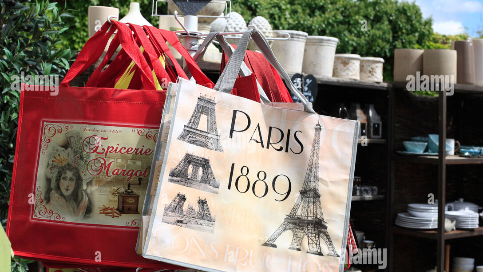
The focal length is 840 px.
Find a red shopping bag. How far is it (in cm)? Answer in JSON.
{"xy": [87, 158], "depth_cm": 179.5}
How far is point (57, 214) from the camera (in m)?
1.809
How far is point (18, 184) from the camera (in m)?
1.845
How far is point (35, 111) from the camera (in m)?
1.844
